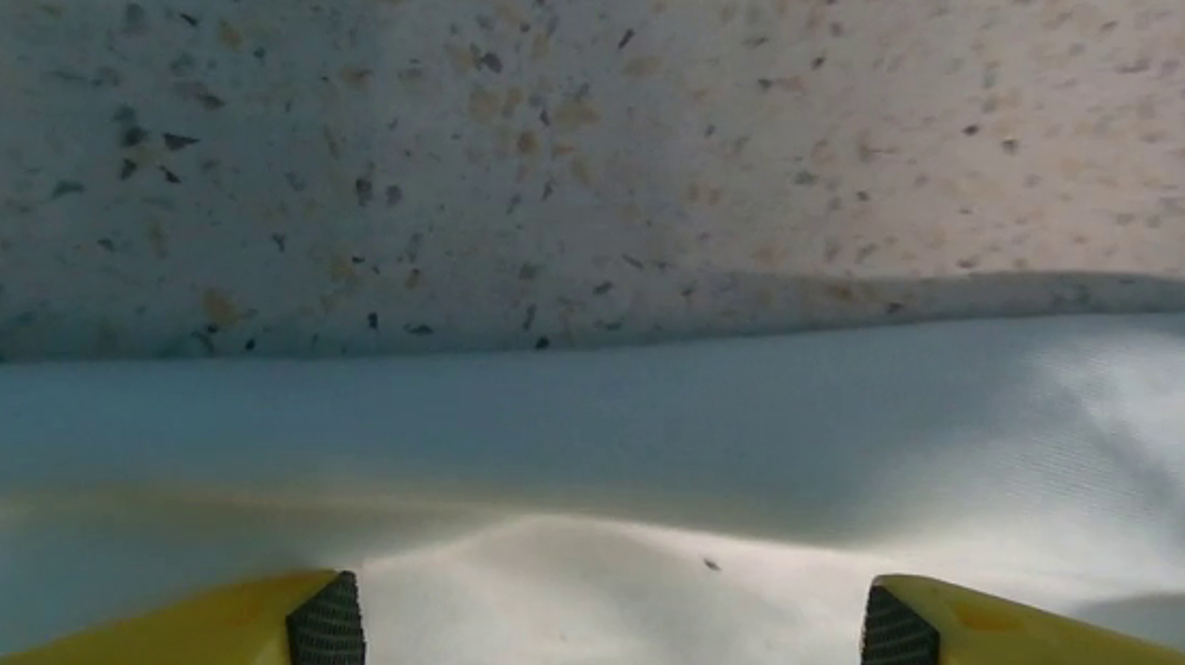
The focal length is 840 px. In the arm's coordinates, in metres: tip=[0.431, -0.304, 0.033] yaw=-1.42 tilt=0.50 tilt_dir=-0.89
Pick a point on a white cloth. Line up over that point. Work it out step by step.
White cloth: at (617, 554)
Where the gripper would land: (576, 577)
Offset right in the image ≈ 0.005 m
Offset up in the image ≈ 0.002 m
Image right, in the arm's axes = (cos(yaw), sin(yaw)) = (cos(-1.42), sin(-1.42)) = (0.150, -0.989)
Image up, in the arm's axes = (-sin(yaw), cos(yaw)) = (0.989, 0.150)
Move = offset right × image right + offset up × image up = 0.005 × (0.150, -0.989) + 0.002 × (0.989, 0.150) = (0.003, -0.005) m
New position = tip + move = (0.431, -0.304) + (0.003, -0.005) = (0.434, -0.309) m
Length of the move = √(0.003² + (-0.005)²) = 0.006 m
Lined up before moving (within 0.02 m)? 0.006 < 0.02, so yes
